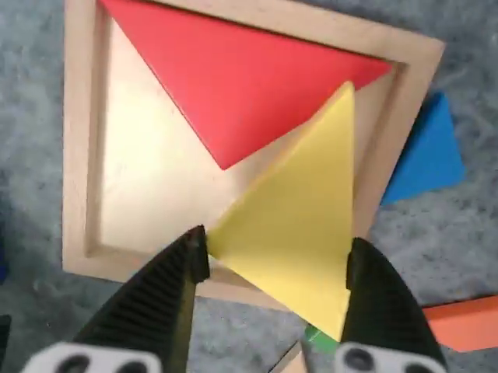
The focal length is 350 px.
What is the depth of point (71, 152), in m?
0.14
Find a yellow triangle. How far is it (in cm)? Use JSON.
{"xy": [299, 225], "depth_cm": 12.2}
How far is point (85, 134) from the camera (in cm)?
13.3
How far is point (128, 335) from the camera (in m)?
0.08
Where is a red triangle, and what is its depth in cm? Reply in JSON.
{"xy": [233, 86], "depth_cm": 12.5}
